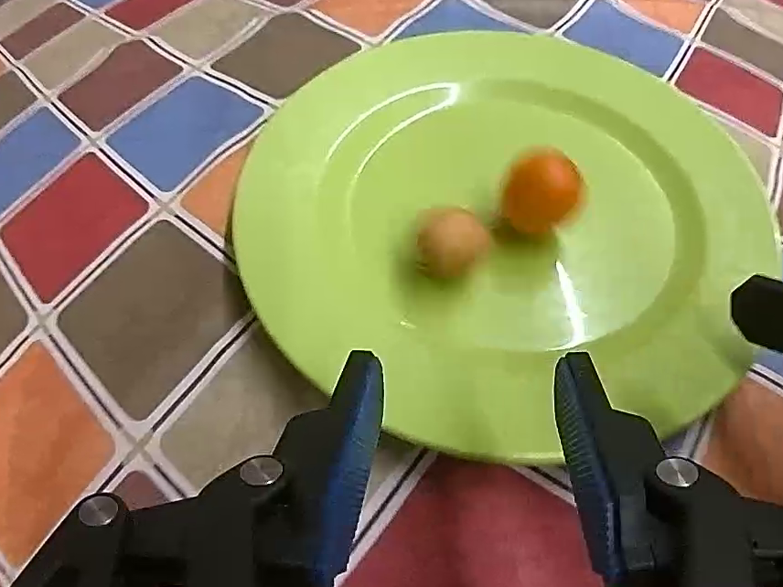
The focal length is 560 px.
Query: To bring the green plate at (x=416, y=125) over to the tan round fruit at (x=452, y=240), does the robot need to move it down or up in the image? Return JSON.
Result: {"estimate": "down"}
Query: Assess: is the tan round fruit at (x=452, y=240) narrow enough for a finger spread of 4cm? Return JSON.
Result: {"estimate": true}
